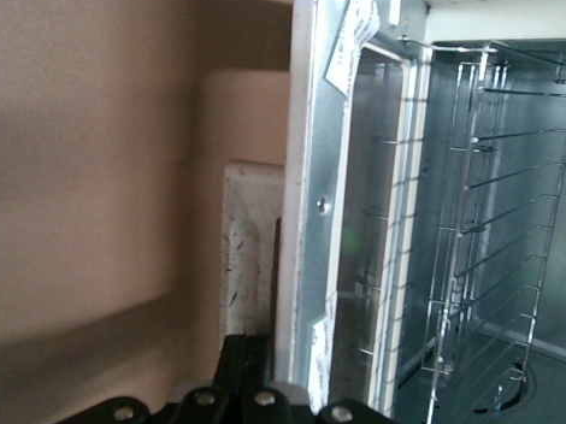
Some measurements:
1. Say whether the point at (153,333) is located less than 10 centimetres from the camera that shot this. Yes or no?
No.
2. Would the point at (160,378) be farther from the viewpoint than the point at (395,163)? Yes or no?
No.
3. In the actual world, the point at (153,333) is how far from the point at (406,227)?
Around 16.0 centimetres.
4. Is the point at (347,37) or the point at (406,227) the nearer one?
The point at (347,37).
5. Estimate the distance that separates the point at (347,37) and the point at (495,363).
Around 41.4 centimetres.
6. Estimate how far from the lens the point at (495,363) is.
Around 44.7 centimetres.
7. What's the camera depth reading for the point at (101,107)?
Around 16.7 centimetres.
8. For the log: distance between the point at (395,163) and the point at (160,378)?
Around 16.7 centimetres.
